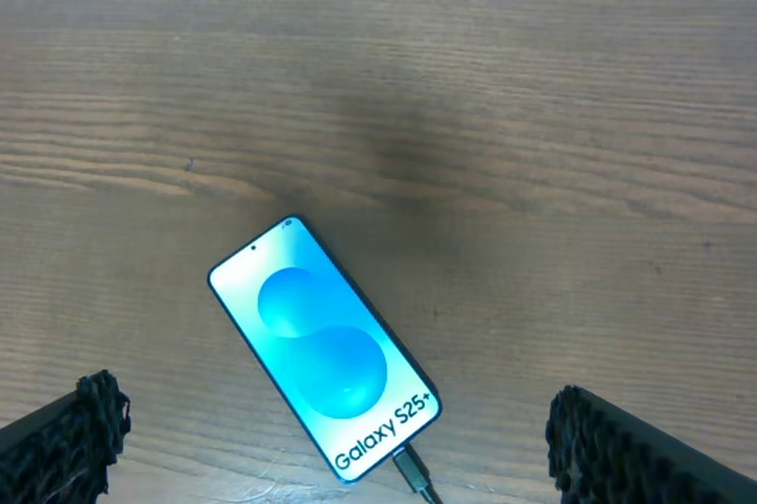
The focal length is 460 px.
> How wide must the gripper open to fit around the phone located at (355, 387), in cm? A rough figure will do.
Measured across, the phone located at (355, 387) comes to 7 cm.
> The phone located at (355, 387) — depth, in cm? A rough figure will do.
The phone located at (355, 387) appears at a camera distance of 27 cm.
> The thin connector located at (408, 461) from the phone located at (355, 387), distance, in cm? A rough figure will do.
The real-world distance between the thin connector located at (408, 461) and the phone located at (355, 387) is approximately 5 cm.
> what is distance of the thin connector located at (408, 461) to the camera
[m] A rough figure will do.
The z-distance from the camera to the thin connector located at (408, 461) is 0.26 m.
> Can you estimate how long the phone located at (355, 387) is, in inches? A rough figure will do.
In the real world, the longest dimension of the phone located at (355, 387) is about 6 in.
